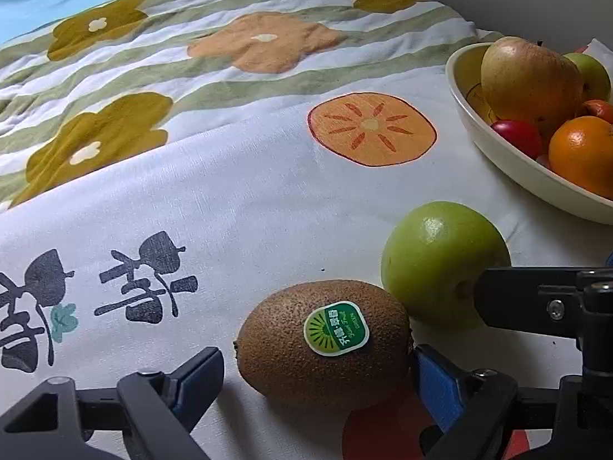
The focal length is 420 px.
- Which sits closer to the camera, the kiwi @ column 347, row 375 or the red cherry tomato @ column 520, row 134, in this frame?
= kiwi
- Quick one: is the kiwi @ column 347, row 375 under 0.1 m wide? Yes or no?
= yes
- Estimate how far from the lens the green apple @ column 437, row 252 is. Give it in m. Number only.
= 0.148
